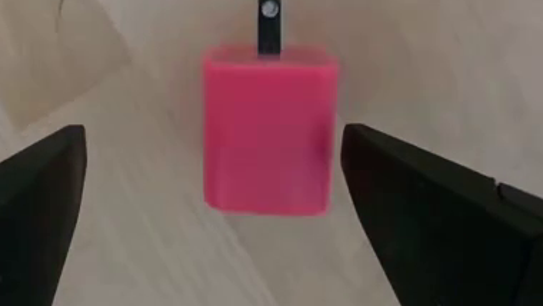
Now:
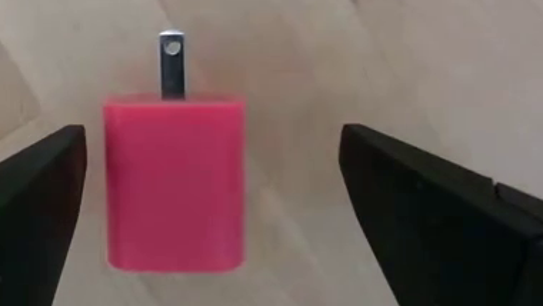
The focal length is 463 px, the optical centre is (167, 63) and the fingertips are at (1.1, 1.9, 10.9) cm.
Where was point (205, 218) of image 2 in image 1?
[294, 170]
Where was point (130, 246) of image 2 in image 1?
[223, 189]
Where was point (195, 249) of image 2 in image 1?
[281, 196]
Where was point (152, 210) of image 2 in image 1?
[246, 161]
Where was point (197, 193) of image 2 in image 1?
[288, 148]
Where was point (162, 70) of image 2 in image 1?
[259, 31]
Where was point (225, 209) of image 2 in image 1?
[313, 163]
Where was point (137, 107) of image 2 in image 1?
[232, 68]
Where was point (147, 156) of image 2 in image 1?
[239, 112]
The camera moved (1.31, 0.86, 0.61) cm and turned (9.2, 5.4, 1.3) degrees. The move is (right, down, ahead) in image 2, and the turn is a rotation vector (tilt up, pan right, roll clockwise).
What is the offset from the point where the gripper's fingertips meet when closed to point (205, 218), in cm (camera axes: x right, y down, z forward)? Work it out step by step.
In image 1: (294, 170)
Lens distortion: small
Without the rotation = (294, 170) rotated by (-9.2, -5.4, -1.3) degrees = (257, 246)
Disparity in x = 257 − 205 = 52 px
Pixels from centre = 257 − 167 = 90 px
Depth = (focal length × move right − pixels from centre × move ahead) ÷ disparity = (463 × 1.31 − 90 × 0.61) ÷ 52 = (606.53 − 54.9) ÷ 52 = 551.63 ÷ 52 = 10.6 cm
Right of the camera = (x − centre x) × depth ÷ focal length = (205 − 167) × 10.6 ÷ 463 = 0.9 cm
Down from the camera = (y − centre y) × depth ÷ focal length = (218 − 63) × 10.6 ÷ 463 = 3.5 cm
Offset = (right, down, depth) − fingertips = (0.9, 3.5, 10.6) − (1.1, 1.9, 10.9) = (-0.2, 1.6, -0.3) cm
Between the fingers? maybe
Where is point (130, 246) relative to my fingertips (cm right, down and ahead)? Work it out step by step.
In image 1: (223, 189)
Lens distortion: small
Without the rotation = (223, 189) rotated by (-9.2, -5.4, -1.3) degrees = (185, 271)
Disparity in x = 185 − 130 = 55 px
Pixels from centre = 185 − 167 = 18 px
Depth = (focal length × move right − pixels from centre × move ahead) ÷ disparity = (463 × 1.31 − 18 × 0.61) ÷ 55 = (606.53 − 10.98) ÷ 55 = 595.55 ÷ 55 = 10.8 cm
Right of the camera = (x − centre x) × depth ÷ focal length = (130 − 167) × 10.8 ÷ 463 = -0.9 cm
Down from the camera = (y − centre y) × depth ÷ focal length = (246 − 63) × 10.8 ÷ 463 = 4.3 cm
Offset = (right, down, depth) − fingertips = (-0.9, 4.3, 10.8) − (1.1, 1.9, 10.9) = (-2.0, 2.4, -0.1) cm
Between the fingers? no
